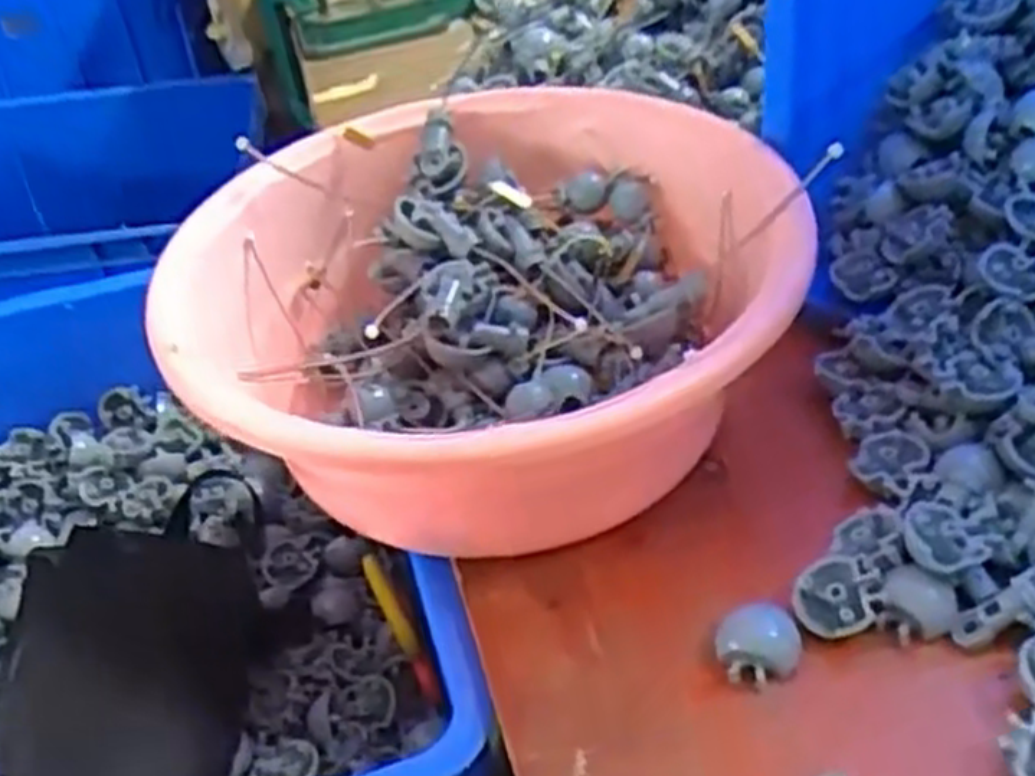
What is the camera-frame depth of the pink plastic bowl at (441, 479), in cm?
58.5
